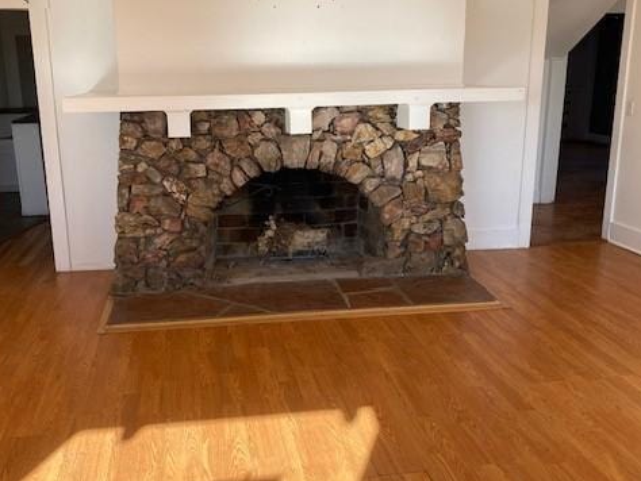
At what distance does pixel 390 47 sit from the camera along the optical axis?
13.0 ft

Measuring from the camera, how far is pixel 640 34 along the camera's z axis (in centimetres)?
472

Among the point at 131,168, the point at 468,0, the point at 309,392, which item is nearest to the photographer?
the point at 309,392

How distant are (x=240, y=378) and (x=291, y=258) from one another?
5.77 feet

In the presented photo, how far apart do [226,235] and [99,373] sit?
175 centimetres

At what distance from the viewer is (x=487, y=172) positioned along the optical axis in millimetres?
4824

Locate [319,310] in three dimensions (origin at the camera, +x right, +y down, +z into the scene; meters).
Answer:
(-0.01, 0.41, 3.67)

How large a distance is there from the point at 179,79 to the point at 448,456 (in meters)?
2.65

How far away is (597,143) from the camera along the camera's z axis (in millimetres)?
10805

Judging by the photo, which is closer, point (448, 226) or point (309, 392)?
point (309, 392)

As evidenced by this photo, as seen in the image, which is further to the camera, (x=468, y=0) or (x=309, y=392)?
(x=468, y=0)

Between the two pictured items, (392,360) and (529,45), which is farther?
(529,45)

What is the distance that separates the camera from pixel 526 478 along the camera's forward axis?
221 cm

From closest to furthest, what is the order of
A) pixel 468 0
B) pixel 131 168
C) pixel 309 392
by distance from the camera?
pixel 309 392
pixel 131 168
pixel 468 0

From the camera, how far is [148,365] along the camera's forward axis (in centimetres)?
301

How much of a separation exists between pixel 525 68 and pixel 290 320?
8.78 ft

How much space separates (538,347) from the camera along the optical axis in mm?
3227

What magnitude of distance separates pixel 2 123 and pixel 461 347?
6.09 meters

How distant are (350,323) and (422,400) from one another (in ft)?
2.85

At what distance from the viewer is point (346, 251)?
472 centimetres

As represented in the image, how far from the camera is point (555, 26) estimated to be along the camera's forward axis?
5461 mm

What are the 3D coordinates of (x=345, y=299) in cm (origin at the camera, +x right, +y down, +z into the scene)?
(15, 36, 384)

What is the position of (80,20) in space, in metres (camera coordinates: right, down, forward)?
(-1.59, -1.46, 4.08)
